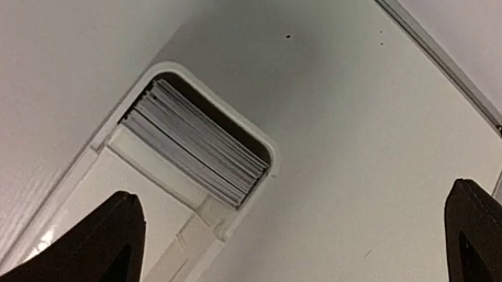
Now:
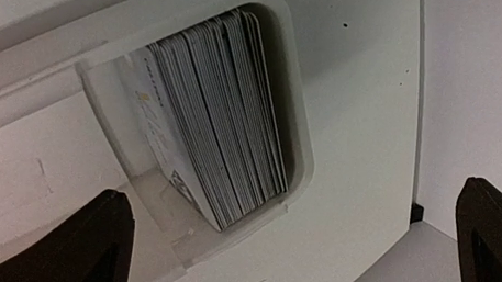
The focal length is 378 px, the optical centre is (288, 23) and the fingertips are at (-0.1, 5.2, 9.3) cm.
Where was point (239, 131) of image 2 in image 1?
[203, 144]
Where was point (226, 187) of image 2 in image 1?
[218, 179]
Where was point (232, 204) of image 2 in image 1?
[231, 189]
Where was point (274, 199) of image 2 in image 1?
[263, 175]
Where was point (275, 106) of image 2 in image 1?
[220, 125]
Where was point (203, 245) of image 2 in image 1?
[229, 222]
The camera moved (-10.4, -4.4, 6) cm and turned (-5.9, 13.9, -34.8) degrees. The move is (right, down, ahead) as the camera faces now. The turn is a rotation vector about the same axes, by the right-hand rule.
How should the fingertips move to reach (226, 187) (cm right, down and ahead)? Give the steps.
In image 1: (218, 179)
Lens distortion: too large to triangulate
Depth ≈ 13.3 cm
Right of the camera ≈ -2.3 cm
Down from the camera ≈ 6.2 cm
From the fingertips = (right, down, depth) - fingertips = (-2.3, 6.2, 13.3) - (-0.1, 5.2, 9.3) = (-2.2, 1.0, 4.0) cm
Would closing now pinch that exact spot? no
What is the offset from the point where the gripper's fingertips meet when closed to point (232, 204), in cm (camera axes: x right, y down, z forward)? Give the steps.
In image 1: (231, 189)
Lens distortion: too large to triangulate
Depth ≈ 13.7 cm
Right of the camera ≈ -2.2 cm
Down from the camera ≈ 7.2 cm
From the fingertips = (right, down, depth) - fingertips = (-2.2, 7.2, 13.7) - (-0.1, 5.2, 9.3) = (-2.1, 2.0, 4.4) cm
Would closing now pinch that exact spot? no
